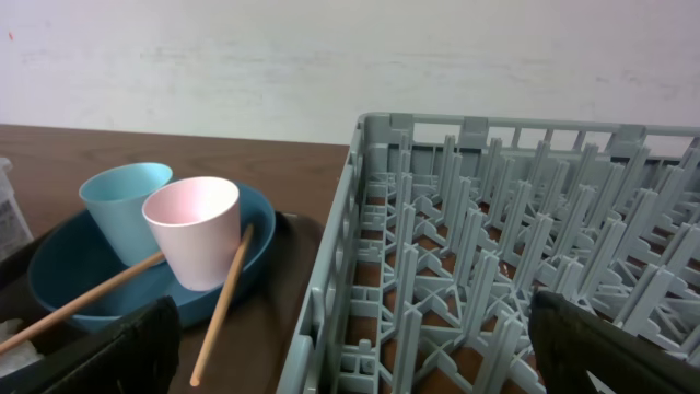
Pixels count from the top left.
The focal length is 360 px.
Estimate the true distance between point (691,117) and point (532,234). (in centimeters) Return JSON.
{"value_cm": 46.1}
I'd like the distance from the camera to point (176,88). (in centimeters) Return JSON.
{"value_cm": 62.0}
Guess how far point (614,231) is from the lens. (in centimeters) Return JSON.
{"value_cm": 27.7}
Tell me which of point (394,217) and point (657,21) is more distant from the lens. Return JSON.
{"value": "point (657,21)"}
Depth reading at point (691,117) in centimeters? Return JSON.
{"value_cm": 53.1}
